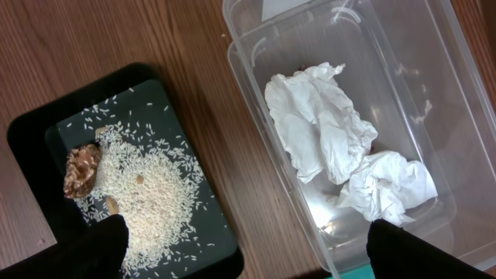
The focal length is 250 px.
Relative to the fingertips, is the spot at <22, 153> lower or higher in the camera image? higher
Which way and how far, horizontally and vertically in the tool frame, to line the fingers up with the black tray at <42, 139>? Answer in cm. 25.7 centimeters to the left, then 6.3 centimeters down
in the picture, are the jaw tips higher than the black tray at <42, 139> no
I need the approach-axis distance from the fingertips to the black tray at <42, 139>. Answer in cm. 20.6 centimeters
